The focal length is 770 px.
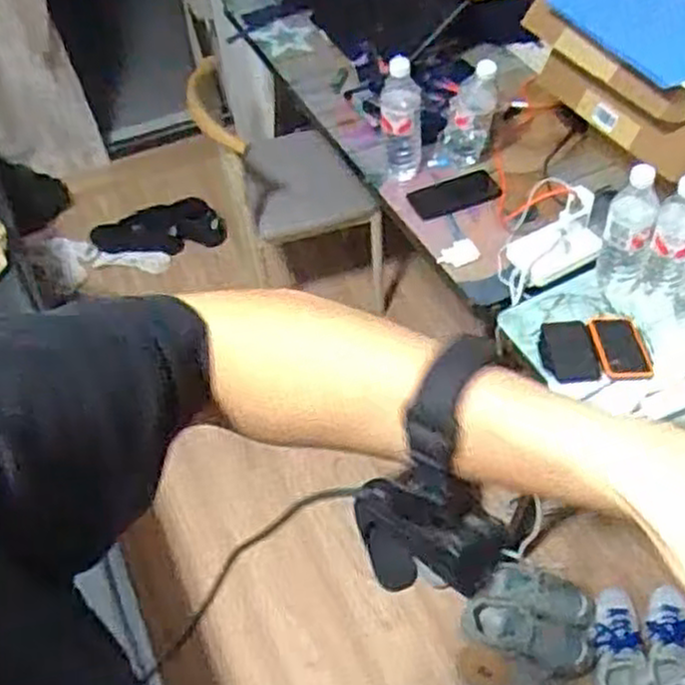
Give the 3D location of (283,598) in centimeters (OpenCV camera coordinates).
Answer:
(-11.4, 52.6, 163.2)

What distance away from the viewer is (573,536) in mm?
1637

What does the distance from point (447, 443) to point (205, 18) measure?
2027 millimetres

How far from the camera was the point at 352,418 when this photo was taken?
350mm

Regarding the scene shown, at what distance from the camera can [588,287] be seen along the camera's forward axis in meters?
1.160

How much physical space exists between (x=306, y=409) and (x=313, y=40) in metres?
1.515

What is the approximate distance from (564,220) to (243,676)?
1.068 m

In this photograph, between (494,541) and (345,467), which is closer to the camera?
(494,541)

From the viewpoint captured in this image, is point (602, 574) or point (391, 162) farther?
point (602, 574)

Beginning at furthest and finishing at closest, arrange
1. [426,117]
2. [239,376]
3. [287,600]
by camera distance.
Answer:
[287,600], [426,117], [239,376]

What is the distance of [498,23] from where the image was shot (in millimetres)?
1574

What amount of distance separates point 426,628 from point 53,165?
1.692 meters

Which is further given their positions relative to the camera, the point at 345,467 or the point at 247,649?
the point at 345,467

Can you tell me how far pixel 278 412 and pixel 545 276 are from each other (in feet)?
2.876

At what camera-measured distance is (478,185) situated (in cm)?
131.7

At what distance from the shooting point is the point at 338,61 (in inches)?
64.18

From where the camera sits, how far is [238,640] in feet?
5.264

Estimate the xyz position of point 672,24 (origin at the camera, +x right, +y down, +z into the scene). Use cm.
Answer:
(56.8, -54.7, 124.2)

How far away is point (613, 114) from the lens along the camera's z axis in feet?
3.892

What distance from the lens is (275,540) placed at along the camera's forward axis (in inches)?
65.98

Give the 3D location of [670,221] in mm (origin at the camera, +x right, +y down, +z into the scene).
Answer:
(471, -173, 1048)

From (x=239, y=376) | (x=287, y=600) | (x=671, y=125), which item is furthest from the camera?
(x=287, y=600)

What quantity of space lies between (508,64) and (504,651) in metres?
1.195
